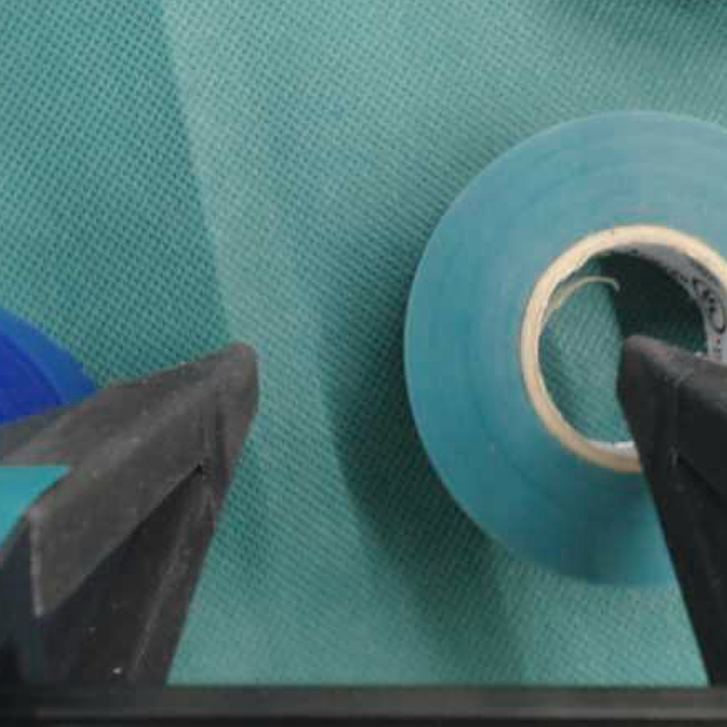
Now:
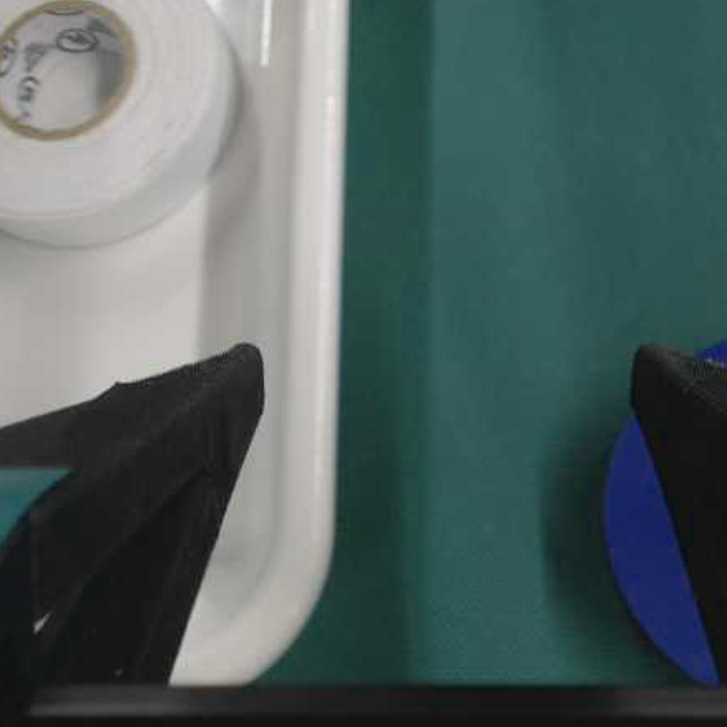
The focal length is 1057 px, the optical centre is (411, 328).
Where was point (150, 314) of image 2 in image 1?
out of view
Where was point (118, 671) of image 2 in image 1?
on the gripper
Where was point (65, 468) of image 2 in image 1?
on the gripper
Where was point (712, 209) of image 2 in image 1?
out of view
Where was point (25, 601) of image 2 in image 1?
on the gripper
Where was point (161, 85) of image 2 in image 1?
out of view
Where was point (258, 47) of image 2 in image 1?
out of view
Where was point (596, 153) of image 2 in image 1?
out of view
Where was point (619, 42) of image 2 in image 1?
out of view
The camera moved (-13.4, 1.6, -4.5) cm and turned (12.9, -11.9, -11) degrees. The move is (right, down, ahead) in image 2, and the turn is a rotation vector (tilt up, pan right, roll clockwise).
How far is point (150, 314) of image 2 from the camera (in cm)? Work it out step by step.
In image 1: out of view, so can't triangulate
Depth by eye ≈ 25.3 cm
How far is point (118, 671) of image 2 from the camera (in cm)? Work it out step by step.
In image 1: it moves with the camera, so can't triangulate
Depth by eye ≈ 12.3 cm
